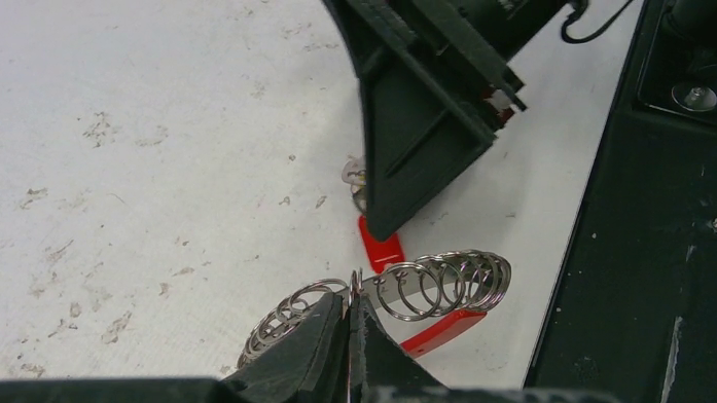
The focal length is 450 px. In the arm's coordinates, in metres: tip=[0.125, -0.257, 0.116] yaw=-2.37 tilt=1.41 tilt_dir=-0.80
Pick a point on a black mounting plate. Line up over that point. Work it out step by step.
Black mounting plate: at (671, 309)
Going straight down, the gripper lands at: (363, 380)
Error right in the image ≈ 0.176 m
Error up in the image ≈ 0.038 m
Image right, in the arm's axes = (cos(yaw), sin(yaw)) = (cos(-2.37), sin(-2.37)) = (-0.717, -0.697)
Image up, in the arm's axes = (-sin(yaw), cos(yaw)) = (0.697, -0.717)
Move = error right × image right + error up × image up = 0.176 × (-0.717, -0.697) + 0.038 × (0.697, -0.717) = (-0.100, -0.150) m
Goal = tip + move = (0.125, -0.257) + (-0.100, -0.150) = (0.025, -0.407) m
Length of the move = √((-0.100)² + (-0.150)²) = 0.180 m
Lined up before the move (within 0.02 m)? 0.180 ≥ 0.02, so no
